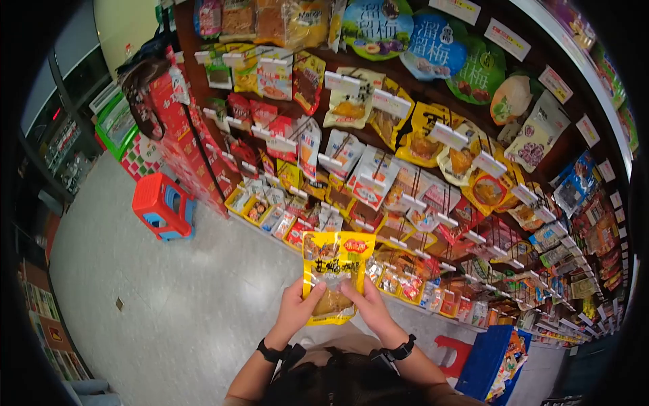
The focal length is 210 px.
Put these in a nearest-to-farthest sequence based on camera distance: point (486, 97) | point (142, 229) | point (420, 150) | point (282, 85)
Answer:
1. point (486, 97)
2. point (420, 150)
3. point (282, 85)
4. point (142, 229)

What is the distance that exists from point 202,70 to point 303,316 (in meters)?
1.07

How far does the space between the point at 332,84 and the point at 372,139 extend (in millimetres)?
339

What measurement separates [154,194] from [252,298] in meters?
1.08

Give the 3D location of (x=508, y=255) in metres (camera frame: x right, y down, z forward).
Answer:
(0.945, 0.255, 0.766)

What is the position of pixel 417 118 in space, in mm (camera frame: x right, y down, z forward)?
(248, -249, 507)

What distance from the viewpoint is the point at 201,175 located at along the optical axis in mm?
1129

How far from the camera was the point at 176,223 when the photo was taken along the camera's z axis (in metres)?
1.34

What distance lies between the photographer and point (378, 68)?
0.49 m

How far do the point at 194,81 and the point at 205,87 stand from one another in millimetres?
71

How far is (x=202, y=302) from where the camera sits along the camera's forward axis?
53.69 inches

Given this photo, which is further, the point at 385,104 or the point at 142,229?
the point at 142,229

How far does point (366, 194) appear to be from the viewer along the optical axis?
892 millimetres

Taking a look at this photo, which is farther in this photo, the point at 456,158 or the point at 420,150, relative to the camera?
the point at 420,150

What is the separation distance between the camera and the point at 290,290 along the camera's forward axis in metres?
0.40

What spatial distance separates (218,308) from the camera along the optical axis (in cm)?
136.0

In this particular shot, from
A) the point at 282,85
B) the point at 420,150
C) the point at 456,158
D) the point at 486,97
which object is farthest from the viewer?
the point at 282,85

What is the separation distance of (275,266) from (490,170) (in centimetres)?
154.3

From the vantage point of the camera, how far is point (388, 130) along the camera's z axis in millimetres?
592

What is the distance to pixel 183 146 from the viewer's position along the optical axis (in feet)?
2.83

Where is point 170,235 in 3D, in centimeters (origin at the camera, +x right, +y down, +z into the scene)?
(-141.6, 25.3, 146.6)

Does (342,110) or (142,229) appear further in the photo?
(142,229)

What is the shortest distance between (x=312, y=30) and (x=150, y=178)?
1.44 meters
